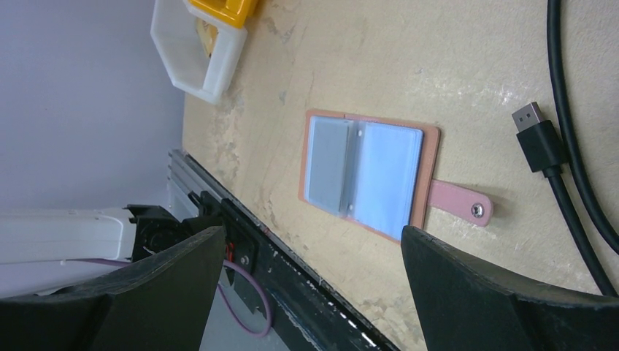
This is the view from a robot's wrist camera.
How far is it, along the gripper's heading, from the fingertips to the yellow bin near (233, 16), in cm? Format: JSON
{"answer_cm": 33.4}

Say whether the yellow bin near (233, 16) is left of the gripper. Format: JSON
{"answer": true}

